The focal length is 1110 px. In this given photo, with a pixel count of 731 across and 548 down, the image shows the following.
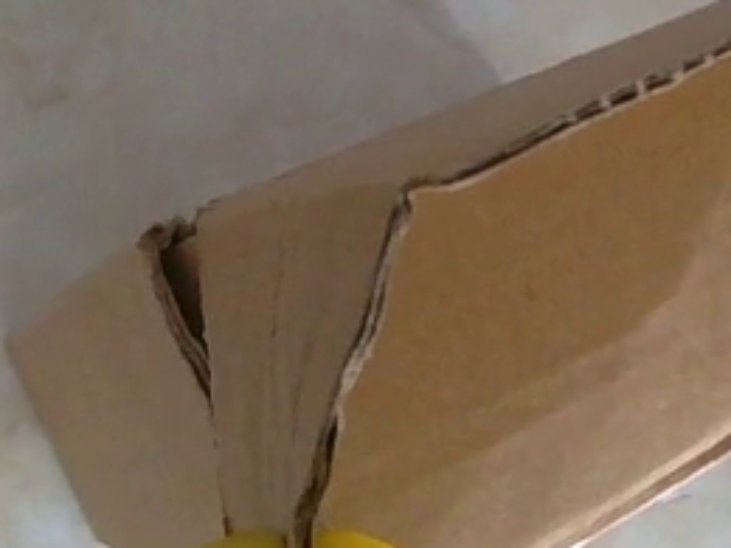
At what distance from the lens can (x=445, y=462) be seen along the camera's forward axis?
122 millimetres

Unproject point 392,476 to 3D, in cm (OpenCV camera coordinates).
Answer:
(0.3, 2.1, 11.9)

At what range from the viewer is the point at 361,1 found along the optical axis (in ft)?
0.966

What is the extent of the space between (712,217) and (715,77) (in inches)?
0.67

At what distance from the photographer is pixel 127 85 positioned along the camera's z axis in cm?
26.8

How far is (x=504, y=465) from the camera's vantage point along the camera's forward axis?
12.5 cm

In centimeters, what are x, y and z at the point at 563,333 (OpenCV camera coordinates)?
(2.2, 0.7, 12.8)

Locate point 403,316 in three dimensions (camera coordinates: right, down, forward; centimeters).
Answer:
(0.4, 0.4, 11.9)

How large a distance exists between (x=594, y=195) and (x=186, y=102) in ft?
0.538

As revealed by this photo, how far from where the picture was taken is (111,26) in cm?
26.7

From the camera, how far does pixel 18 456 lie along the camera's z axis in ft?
0.828

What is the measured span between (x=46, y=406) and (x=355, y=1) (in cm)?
13.3

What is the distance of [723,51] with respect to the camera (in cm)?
12.9

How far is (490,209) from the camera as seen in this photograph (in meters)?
0.123

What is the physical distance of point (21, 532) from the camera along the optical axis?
0.252 meters

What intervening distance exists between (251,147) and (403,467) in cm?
17.2
